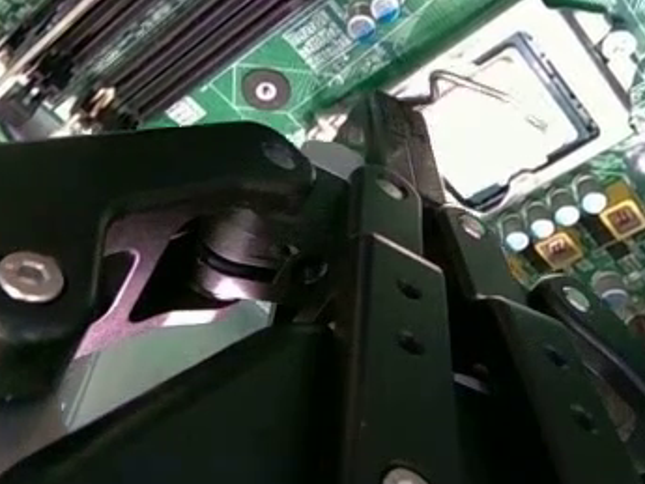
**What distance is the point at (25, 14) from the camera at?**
Depth: 16.9 centimetres.

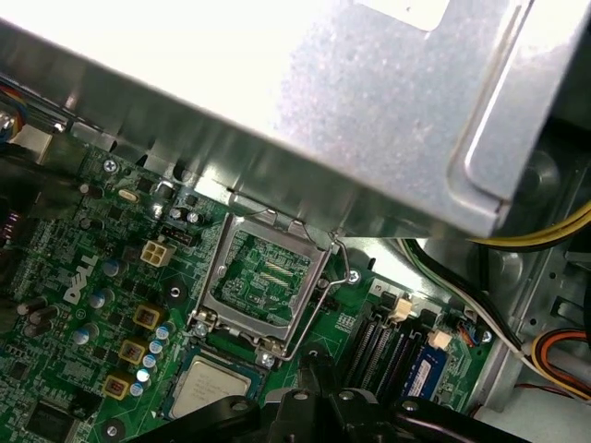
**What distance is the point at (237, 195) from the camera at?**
Depth: 18.5 centimetres.

